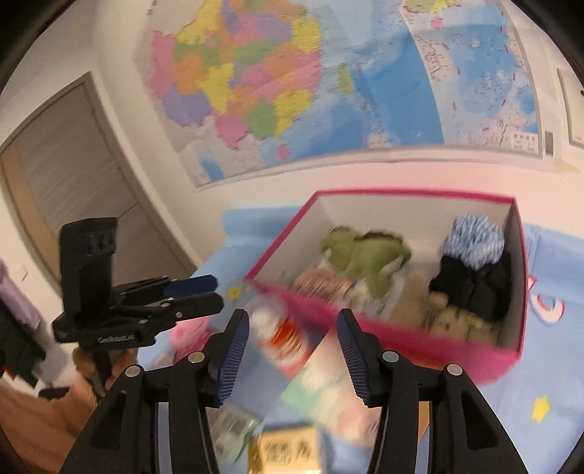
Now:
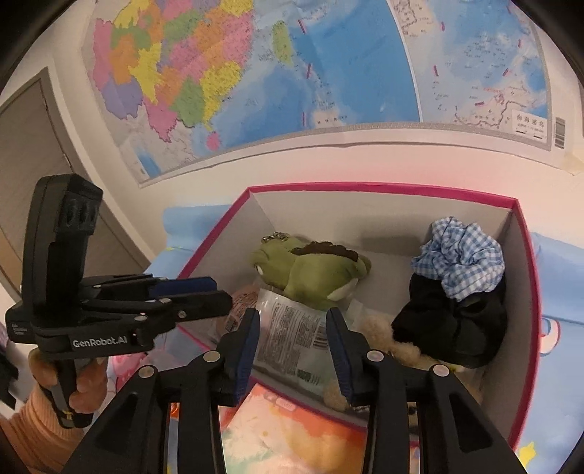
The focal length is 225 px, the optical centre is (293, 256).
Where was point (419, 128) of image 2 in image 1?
[444, 149]
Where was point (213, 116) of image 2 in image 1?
[284, 131]
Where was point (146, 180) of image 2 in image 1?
[206, 183]
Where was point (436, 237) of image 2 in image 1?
[457, 228]
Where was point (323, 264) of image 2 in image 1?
[377, 249]
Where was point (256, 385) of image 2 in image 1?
[328, 334]
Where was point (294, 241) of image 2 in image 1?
[355, 231]
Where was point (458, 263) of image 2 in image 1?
[472, 243]
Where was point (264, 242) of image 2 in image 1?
[331, 232]
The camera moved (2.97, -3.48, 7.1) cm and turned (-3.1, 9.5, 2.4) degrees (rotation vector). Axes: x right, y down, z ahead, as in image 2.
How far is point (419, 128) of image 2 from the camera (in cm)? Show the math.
Same point in image 1: (444, 149)
Lens distortion: too large to triangulate
Estimated depth ≈ 14.9 cm
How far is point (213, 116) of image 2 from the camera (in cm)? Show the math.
Same point in image 1: (284, 131)
Lens distortion: too large to triangulate
Estimated depth ≈ 24.9 cm
